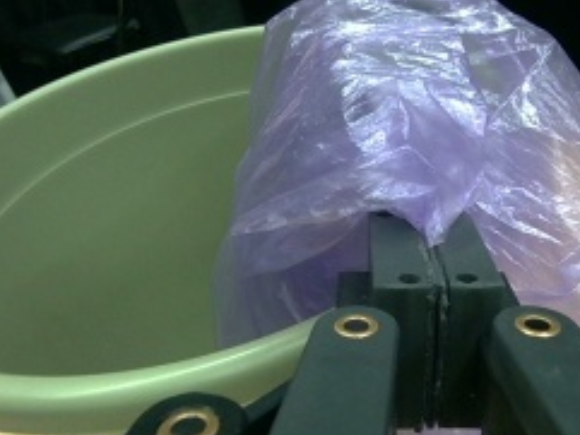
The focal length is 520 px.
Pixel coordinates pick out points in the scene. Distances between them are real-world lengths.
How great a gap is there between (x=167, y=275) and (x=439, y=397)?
23.4 cm

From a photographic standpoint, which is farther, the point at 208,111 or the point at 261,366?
the point at 208,111

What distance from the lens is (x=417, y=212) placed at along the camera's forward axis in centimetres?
9.6

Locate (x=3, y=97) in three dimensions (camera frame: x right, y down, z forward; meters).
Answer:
(-0.933, -0.395, 1.911)

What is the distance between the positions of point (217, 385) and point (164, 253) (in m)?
0.214

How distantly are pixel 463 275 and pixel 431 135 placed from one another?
0.037 m

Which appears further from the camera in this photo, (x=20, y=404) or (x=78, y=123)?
(x=78, y=123)

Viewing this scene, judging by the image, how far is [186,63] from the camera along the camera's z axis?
11.03 inches

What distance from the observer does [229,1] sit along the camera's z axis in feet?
4.645

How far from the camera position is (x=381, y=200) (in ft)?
0.317

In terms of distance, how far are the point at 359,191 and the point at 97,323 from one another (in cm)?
20.4

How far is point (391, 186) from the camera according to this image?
3.88 inches

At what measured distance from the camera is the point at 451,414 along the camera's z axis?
8.1 centimetres

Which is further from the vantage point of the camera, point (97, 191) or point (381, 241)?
point (97, 191)

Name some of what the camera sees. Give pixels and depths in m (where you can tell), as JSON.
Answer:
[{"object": "film", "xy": [535, 191]}, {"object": "bowl", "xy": [44, 299], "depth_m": 0.245}]

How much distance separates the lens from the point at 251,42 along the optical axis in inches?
11.01

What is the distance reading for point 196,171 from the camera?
0.978 feet

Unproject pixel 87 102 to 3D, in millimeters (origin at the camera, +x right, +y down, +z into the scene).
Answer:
(-93, -54, 266)
